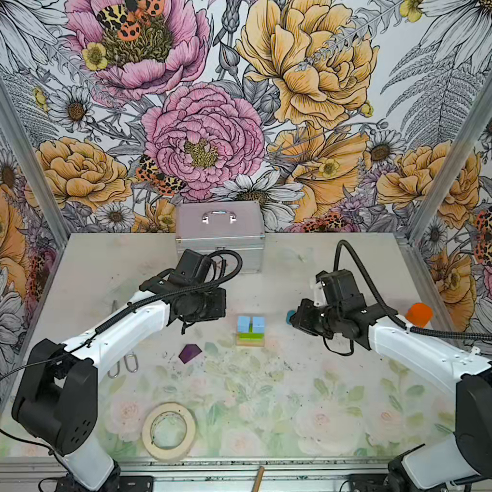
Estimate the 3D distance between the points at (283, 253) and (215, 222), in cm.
27.0
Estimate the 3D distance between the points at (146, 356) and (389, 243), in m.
0.87
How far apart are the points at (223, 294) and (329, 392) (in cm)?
37.3
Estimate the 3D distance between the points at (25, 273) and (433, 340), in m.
1.00
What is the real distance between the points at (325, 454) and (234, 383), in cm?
25.6
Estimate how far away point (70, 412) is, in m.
0.45
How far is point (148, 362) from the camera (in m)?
0.94
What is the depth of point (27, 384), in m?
0.47
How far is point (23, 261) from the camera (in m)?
1.02
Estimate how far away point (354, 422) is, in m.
0.86
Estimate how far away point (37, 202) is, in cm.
109.5
